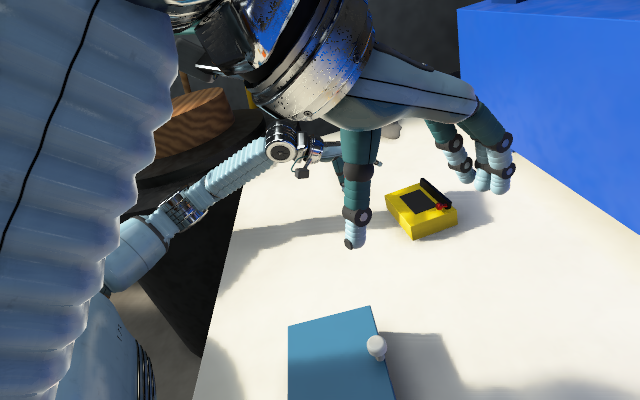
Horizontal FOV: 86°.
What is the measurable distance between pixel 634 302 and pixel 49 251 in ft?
2.126

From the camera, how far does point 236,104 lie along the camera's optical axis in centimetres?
237.4

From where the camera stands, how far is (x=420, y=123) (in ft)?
3.873

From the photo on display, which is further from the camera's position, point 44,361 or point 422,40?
point 422,40

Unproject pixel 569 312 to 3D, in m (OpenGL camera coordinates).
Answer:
(0.353, -0.159, -0.489)

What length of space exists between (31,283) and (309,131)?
246.6cm

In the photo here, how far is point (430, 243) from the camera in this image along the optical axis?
680 millimetres

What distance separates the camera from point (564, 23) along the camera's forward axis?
52.1 centimetres

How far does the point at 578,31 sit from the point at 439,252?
0.404m

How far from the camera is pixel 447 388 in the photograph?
448 mm

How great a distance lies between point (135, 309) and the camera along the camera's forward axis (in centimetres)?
206.9

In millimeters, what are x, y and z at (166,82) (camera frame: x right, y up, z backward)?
(-49, 38, -111)

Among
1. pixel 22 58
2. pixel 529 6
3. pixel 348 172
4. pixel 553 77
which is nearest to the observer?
pixel 22 58

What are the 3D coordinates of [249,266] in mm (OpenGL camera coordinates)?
(-158, -149, -774)

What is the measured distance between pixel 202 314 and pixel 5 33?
144.6 centimetres

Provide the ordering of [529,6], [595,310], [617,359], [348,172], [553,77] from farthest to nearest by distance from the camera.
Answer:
[529,6], [553,77], [595,310], [617,359], [348,172]

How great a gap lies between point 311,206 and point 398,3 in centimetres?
181.5

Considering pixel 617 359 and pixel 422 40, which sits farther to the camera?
pixel 422 40

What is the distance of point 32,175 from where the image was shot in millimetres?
96

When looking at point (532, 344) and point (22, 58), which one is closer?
point (22, 58)

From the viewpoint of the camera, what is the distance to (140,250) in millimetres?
752

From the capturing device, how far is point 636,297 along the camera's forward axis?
48.1cm
